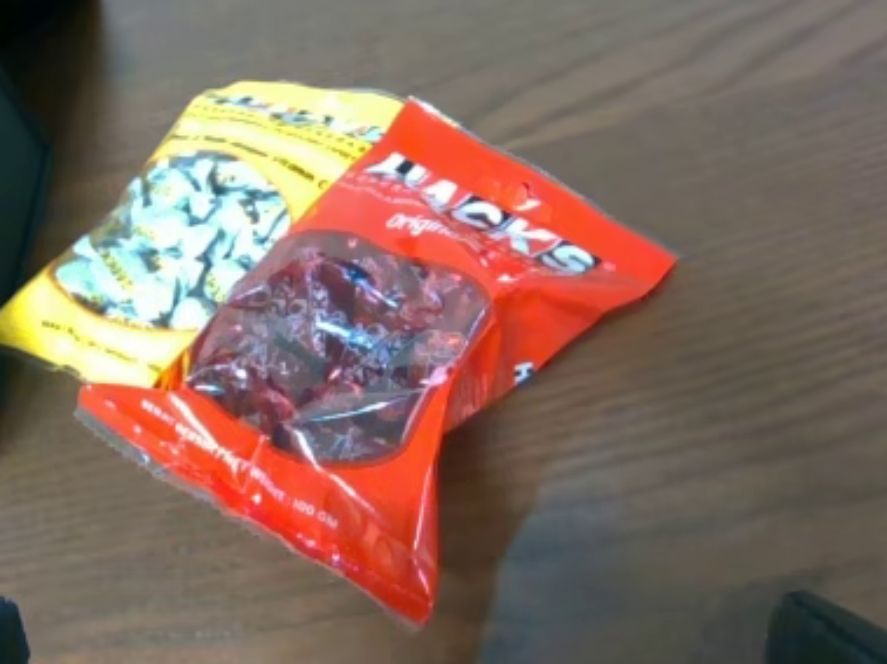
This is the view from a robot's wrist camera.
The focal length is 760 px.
<question>Where, left or right, would the yellow pack be in a left-right mirrored copy of the picture? Format: JSON</question>
<answer>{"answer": "right"}</answer>
<question>Suppose the picture were reflected as in a mirror. Where would the gripper sit relative to the yellow pack, left or right? Format: JSON</question>
<answer>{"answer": "left"}</answer>
